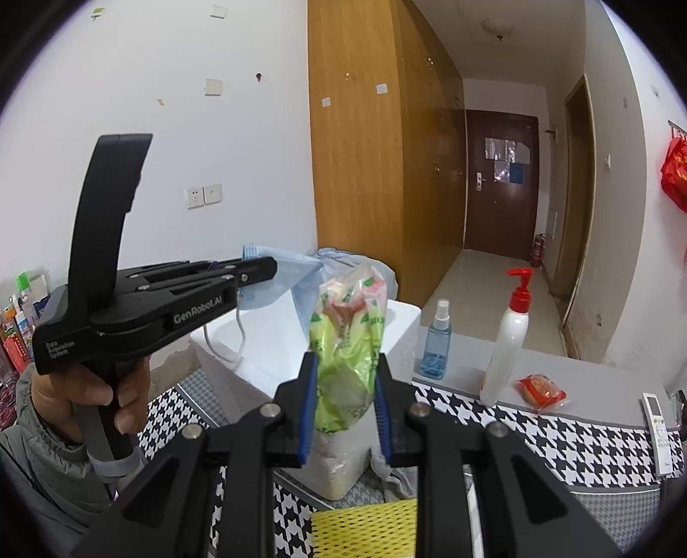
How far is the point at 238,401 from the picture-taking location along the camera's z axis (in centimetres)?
21.2

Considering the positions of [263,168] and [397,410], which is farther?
[263,168]

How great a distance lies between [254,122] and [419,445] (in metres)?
1.424

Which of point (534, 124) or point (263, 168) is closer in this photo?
point (263, 168)

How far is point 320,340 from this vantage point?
12.4 cm

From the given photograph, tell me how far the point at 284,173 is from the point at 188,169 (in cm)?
57.6

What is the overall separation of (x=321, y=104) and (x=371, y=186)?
61.8 centimetres

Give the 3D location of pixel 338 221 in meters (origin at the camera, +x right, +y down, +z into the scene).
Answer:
(-0.029, -0.431, 1.570)

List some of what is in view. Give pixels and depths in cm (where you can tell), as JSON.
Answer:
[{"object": "remote", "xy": [659, 429]}, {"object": "houndstooth cloth", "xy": [558, 438]}, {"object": "red snack packet", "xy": [541, 391], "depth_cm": 29.0}, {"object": "white pump bottle", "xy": [509, 344], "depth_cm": 27.2}, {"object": "blue spray bottle", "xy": [438, 344], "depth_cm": 36.3}, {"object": "mask", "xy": [288, 275], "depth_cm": 22.6}]

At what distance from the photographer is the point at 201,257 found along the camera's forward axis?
1.045m

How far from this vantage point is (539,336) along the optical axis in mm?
1571

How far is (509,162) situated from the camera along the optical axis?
2.689 meters

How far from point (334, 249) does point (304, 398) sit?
160.7cm

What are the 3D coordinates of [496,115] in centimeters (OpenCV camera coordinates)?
(205.2, -237.3, 249.0)

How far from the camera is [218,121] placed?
2.972 ft

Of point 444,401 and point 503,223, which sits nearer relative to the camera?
point 444,401

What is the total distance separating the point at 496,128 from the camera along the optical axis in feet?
8.453

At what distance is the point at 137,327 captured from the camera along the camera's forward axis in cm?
8.2
